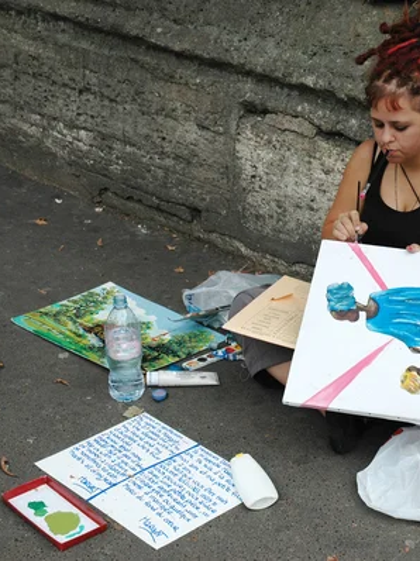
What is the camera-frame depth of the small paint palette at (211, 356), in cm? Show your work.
Edges: (181, 368), (240, 348)
Real size across the line of sight ≈ 24.8 cm
Apparent size = √((240 - 181)² + (368 - 348)²) = 62 px
Focal length ≈ 960 px
Depth = focal length × real size / apparent size = 960 × 24.8 / 62 = 384.0 cm
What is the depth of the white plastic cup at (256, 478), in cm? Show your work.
Edges: (236, 454), (266, 508)
Real size across the line of sight ≈ 19.4 cm
Apparent size = √((266 - 236)² + (508 - 454)²) = 62 px
Depth = focal length × real size / apparent size = 960 × 19.4 / 62 = 300.4 cm
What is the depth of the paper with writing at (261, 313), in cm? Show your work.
Edges: (223, 325), (295, 346)
Real size across the line of sight ≈ 26.9 cm
Apparent size = √((295 - 223)² + (346 - 325)²) = 75 px
Depth = focal length × real size / apparent size = 960 × 26.9 / 75 = 344.3 cm
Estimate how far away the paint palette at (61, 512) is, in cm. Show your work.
Edges: (2, 495), (107, 527)
Real size across the line of sight ≈ 32.8 cm
Apparent size = √((107 - 2)² + (527 - 495)²) = 110 px
Depth = focal length × real size / apparent size = 960 × 32.8 / 110 = 286.3 cm
